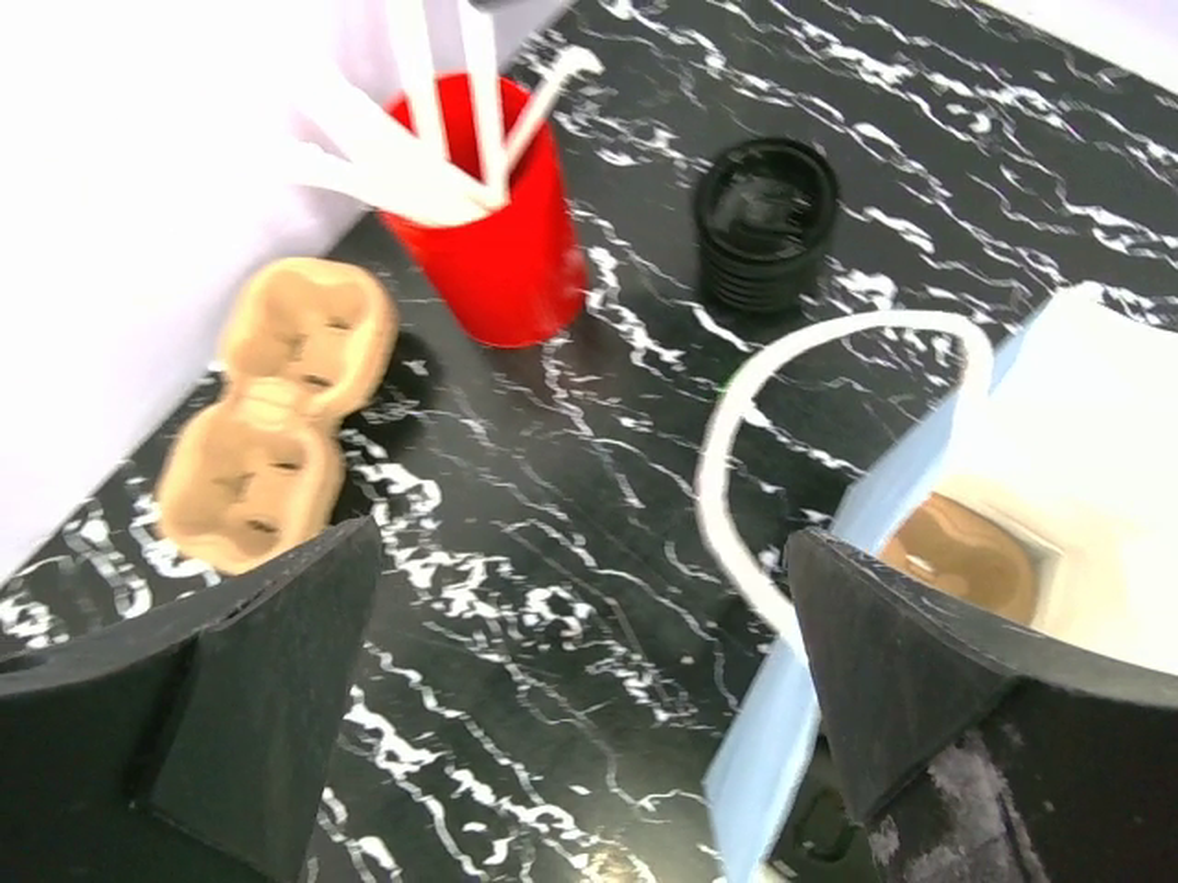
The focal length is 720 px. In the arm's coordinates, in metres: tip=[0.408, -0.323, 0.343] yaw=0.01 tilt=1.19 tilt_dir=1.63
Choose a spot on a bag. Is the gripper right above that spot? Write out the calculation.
Bag: at (991, 504)
Where the gripper would land: (648, 639)
Offset right in the picture ≈ 0.192 m
Offset up in the picture ≈ 0.068 m
Picture right, in the arm's axes = (cos(yaw), sin(yaw)) = (cos(0.01), sin(0.01)) = (1.000, 0.010)
Picture up, in the arm's axes = (-sin(yaw), cos(yaw)) = (-0.010, 1.000)
Move = offset right × picture right + offset up × picture up = 0.192 × (1.000, 0.010) + 0.068 × (-0.010, 1.000) = (0.191, 0.070) m
New position = tip + move = (0.408, -0.323) + (0.191, 0.070) = (0.599, -0.253) m
Length of the move = √(0.191² + 0.070²) = 0.203 m
Lined up (within 0.02 m)? 0.203 ≥ 0.02, so no
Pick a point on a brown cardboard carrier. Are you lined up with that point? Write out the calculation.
Brown cardboard carrier: at (247, 488)
Where the gripper would land: (648, 639)
Offset right in the picture ≈ -0.274 m
Offset up in the picture ≈ 0.098 m
Picture right, in the arm's axes = (cos(yaw), sin(yaw)) = (cos(0.01), sin(0.01)) = (1.000, 0.010)
Picture up, in the arm's axes = (-sin(yaw), cos(yaw)) = (-0.010, 1.000)
Move = offset right × picture right + offset up × picture up = -0.274 × (1.000, 0.010) + 0.098 × (-0.010, 1.000) = (-0.275, 0.095) m
New position = tip + move = (0.408, -0.323) + (-0.275, 0.095) = (0.133, -0.228) m
Length of the move = √((-0.275)² + 0.095²) = 0.291 m
Lined up (within 0.02 m)? 0.291 ≥ 0.02, so no
